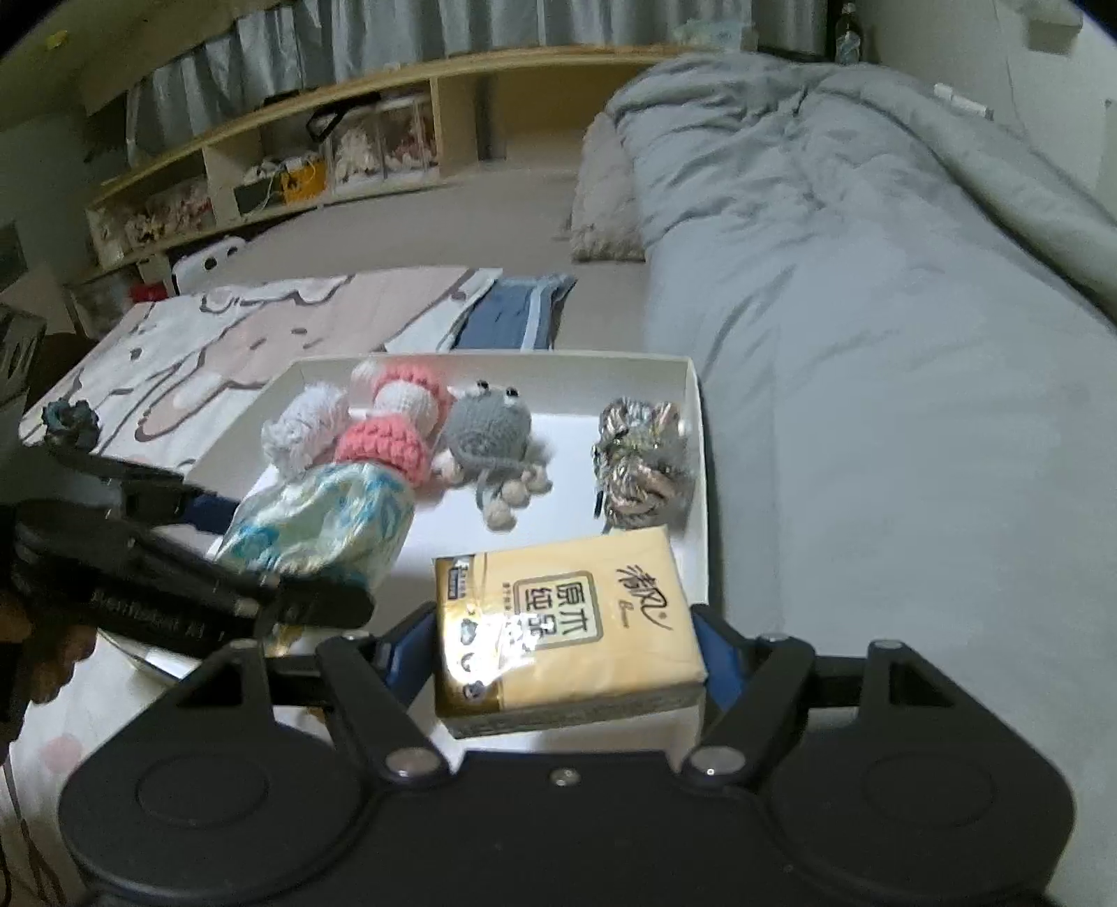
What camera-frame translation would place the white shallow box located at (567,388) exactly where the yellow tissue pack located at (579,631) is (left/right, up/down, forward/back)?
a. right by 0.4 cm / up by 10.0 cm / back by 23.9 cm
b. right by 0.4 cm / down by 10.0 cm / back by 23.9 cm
b.

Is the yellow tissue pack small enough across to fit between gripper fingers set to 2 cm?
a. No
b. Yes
a.

